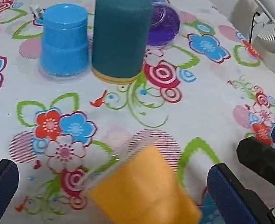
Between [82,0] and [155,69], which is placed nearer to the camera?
[155,69]

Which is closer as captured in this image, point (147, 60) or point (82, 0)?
point (147, 60)

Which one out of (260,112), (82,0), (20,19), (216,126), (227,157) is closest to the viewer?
(227,157)

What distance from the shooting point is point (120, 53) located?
258 mm

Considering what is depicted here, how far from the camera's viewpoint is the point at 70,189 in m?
0.201

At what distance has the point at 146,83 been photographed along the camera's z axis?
1.004ft

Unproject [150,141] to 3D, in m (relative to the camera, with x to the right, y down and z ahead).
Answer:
(0.014, 0.032, 0.250)

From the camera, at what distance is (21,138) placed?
223mm

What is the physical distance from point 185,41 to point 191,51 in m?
0.027

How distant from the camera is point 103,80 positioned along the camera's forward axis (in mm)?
294

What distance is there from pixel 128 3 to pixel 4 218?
9.84 inches

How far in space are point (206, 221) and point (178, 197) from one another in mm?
80

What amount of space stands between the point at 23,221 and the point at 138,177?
0.390ft

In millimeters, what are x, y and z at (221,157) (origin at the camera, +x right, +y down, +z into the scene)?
(99, 53, 251)

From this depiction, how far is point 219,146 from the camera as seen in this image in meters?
0.260

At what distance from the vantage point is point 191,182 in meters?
0.226

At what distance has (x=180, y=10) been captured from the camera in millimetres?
467

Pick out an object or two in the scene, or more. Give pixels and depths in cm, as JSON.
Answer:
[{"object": "orange cup", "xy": [146, 201], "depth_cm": 14.8}, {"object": "blue cup", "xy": [64, 48], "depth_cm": 25.1}, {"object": "dark teal cup", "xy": [119, 37], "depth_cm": 24.0}]
